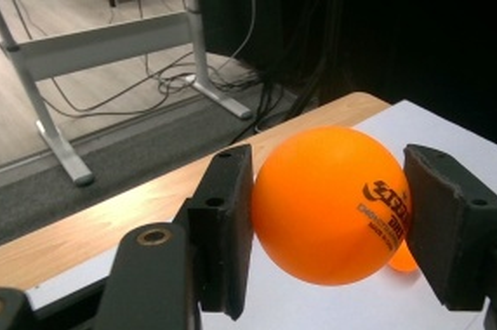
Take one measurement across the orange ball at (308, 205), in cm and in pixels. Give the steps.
Physical size ≈ 4.3 cm
Edge pixels: (252, 205), (409, 205)
Size in pixels = 409 - 252 = 157 px
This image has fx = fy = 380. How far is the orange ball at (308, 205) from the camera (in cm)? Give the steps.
Depth = focal length × physical size / size in pixels = 380 × 4.3 / 157 = 10.4 cm
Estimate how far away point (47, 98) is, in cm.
196.5
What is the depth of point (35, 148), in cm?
165.5
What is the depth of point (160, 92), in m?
2.098
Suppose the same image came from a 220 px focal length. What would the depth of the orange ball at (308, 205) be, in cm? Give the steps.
Depth = focal length × physical size / size in pixels = 220 × 4.3 / 157 = 6.0 cm
